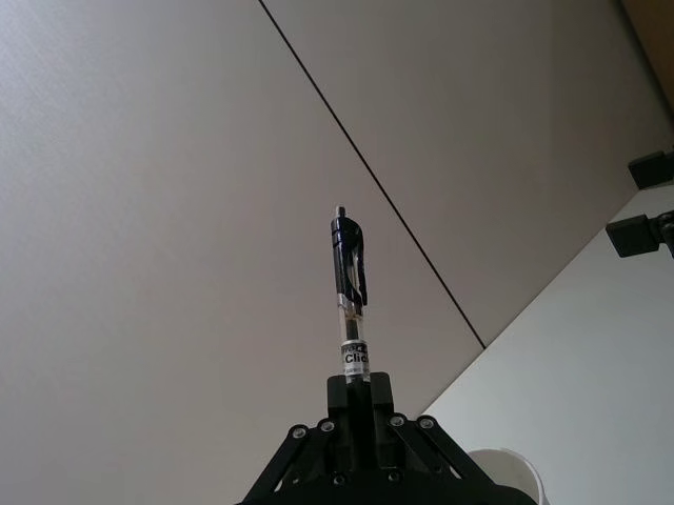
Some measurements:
- Guess how far the pen at pixel (348, 276) is from the lens. A rough figure will do. Don't use digits.
- eighteen centimetres
- Please verify whether the lens is less than 100 centimetres from pixel (418, 254). Yes or no?
- yes
- Could you check which is nearer to the camera, pixel (646, 71) or pixel (88, 37)?
- pixel (88, 37)
- pixel (19, 172) further from lens than pixel (520, 18)
Yes or no?
- no
- Tell me the distance from the camera to pixel (482, 288). A rough figure will do. Don't use digits.
- sixty-three centimetres
- Checking: how far is pixel (206, 332) from my camera right now? A rough figure will do. Don't use digits.
- forty-nine centimetres
